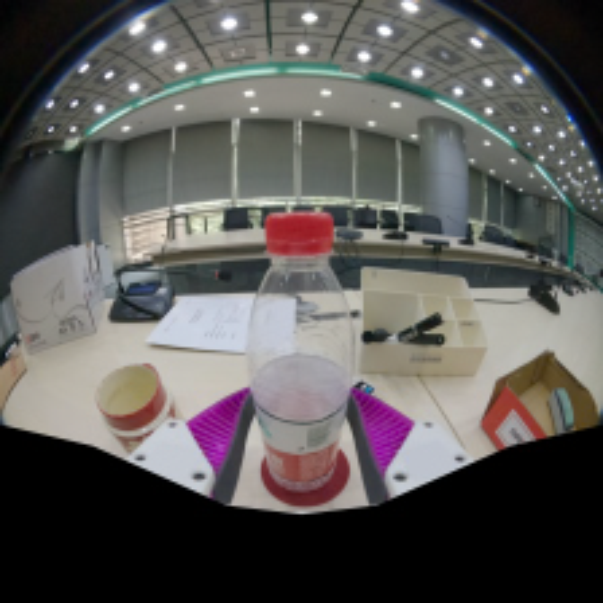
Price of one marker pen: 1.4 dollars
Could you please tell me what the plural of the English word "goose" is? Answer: The plural of "goose" is "geese".
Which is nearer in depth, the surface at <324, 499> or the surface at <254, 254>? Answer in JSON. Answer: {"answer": "surface at <324, 499>"}
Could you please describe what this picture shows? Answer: A wide-angle view shows a gripper around a clear plastic bottle with a red top on a pale table, with papers, containers and other items nearby in a large conference room.
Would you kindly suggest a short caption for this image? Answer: Gripper and bottle in a meeting room
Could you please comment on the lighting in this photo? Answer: The room is evenly lit by many small bright ceiling lights.
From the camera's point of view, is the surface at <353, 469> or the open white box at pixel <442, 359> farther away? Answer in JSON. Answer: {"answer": "open white box at pixel <442, 359>"}
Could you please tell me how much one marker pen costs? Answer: One marker pen costs 1.4 dollars.
